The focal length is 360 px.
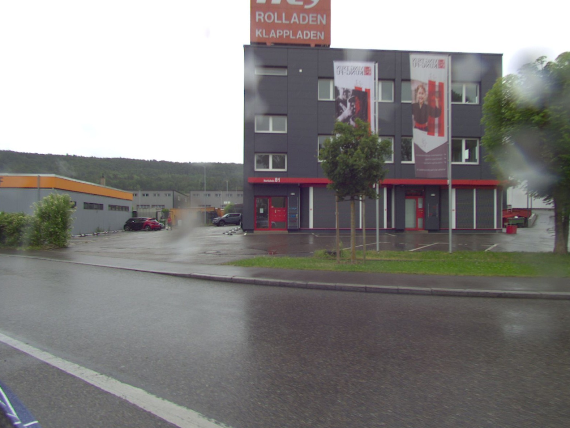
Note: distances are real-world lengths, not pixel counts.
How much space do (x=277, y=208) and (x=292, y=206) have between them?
3.05 metres

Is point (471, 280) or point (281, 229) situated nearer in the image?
point (471, 280)

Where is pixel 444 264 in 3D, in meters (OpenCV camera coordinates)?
(4.27, 1.32, 9.67)

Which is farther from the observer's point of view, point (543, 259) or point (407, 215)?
point (407, 215)

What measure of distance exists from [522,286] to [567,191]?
623cm

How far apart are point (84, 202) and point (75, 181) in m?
2.62

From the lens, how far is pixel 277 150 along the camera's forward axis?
78.6ft

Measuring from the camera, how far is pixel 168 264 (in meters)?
10.8

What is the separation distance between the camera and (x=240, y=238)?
845 inches

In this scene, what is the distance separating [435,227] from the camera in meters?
24.5

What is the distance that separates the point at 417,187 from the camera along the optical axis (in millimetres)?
24641

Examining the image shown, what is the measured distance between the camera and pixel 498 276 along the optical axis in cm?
755

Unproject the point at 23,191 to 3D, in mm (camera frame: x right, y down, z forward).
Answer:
(-19793, -1688, 27414)

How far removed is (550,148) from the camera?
1066 cm

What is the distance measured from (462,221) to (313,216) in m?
10.1

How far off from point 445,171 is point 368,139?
171 inches

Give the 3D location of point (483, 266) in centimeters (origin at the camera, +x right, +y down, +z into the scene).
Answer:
(516, 131, 936)

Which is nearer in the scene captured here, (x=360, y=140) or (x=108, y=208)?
(x=360, y=140)

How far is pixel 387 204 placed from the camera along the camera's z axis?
2391cm

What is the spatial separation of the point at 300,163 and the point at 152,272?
52.7 feet

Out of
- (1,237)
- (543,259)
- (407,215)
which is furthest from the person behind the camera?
(407,215)

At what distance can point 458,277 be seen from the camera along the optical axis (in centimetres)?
758

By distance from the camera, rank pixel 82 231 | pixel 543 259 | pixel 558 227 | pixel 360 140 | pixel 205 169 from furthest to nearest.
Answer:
pixel 205 169
pixel 82 231
pixel 558 227
pixel 543 259
pixel 360 140
